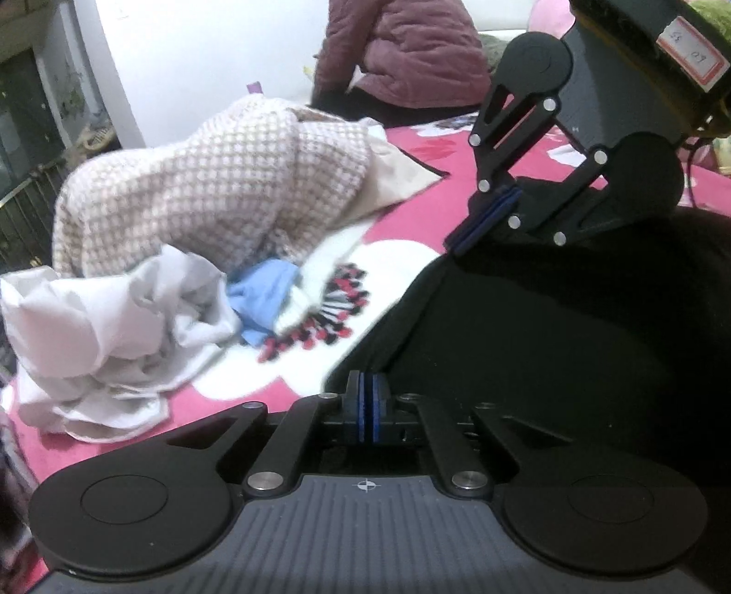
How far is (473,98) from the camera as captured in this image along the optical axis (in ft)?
2.312

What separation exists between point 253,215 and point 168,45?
63.85 inches

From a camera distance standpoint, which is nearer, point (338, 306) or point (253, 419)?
point (253, 419)

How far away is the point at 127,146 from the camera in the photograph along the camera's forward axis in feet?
4.201

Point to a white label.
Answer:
(693, 60)

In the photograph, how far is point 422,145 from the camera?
57.8 centimetres

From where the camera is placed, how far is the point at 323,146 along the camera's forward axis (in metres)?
0.320

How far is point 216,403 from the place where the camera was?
0.227m

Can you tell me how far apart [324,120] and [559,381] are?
1.296 feet

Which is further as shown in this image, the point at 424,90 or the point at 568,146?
the point at 424,90

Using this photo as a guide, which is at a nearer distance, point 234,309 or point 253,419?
point 253,419

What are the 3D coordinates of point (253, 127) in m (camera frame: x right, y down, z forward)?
(-0.108, -0.163, 0.293)

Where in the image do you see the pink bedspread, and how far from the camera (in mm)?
[430,150], 542 mm

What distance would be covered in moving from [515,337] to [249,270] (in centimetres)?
23.9

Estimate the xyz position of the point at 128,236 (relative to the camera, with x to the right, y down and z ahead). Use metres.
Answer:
(-0.210, -0.054, 0.252)

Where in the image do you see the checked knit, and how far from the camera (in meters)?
[205,190], 0.263 meters

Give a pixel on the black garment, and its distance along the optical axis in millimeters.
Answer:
(573, 327), 173 millimeters

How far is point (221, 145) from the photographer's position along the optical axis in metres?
0.273

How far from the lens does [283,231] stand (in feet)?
1.077

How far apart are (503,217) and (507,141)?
4.3 centimetres

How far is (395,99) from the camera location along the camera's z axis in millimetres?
714
